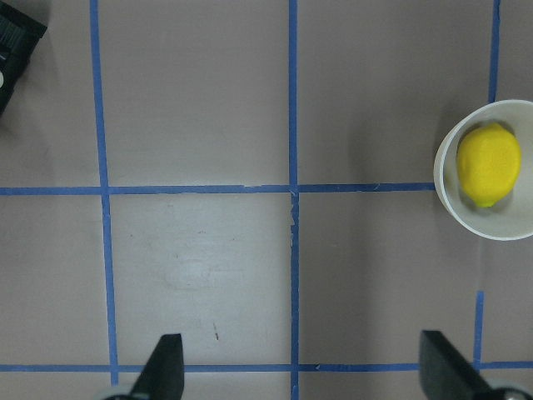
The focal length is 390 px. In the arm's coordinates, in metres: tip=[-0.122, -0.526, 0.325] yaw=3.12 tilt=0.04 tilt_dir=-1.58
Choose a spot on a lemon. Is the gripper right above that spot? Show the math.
Lemon: pixel (489, 156)
Spot straight below the gripper: (281, 229)
Offset right in the picture ≈ 0.231 m
Offset up in the picture ≈ 0.083 m
Picture right, in the arm's axes = (cos(yaw), sin(yaw)) = (cos(3.12), sin(3.12)) = (-1.000, 0.022)
Picture up, in the arm's axes = (-sin(yaw), cos(yaw)) = (-0.022, -1.000)
Move = offset right · picture right + offset up · picture up = 0.231 · (-1.000, 0.022) + 0.083 · (-0.022, -1.000) = (-0.233, -0.078) m
Goal = tip + move = (-0.122, -0.526) + (-0.233, -0.078) = (-0.355, -0.604) m
Distance to move = √((-0.233)² + (-0.078)²) = 0.246 m
Lined up (within 0.02 m)? 0.246 ≥ 0.02, so no
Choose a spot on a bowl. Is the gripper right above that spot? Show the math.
Bowl: pixel (505, 221)
Spot straight below the gripper: (281, 229)
Offset right in the picture ≈ 0.273 m
Offset up in the picture ≈ 0.006 m
Picture right, in the arm's axes = (cos(yaw), sin(yaw)) = (cos(3.12), sin(3.12)) = (-1.000, 0.022)
Picture up, in the arm's axes = (-sin(yaw), cos(yaw)) = (-0.022, -1.000)
Move = offset right · picture right + offset up · picture up = 0.273 · (-1.000, 0.022) + 0.006 · (-0.022, -1.000) = (-0.273, 0.000) m
Goal = tip + move = (-0.122, -0.526) + (-0.273, 0.000) = (-0.395, -0.526) m
Distance to move = √((-0.273)² + 0.000²) = 0.273 m
Lined up (within 0.02 m)? 0.273 ≥ 0.02, so no
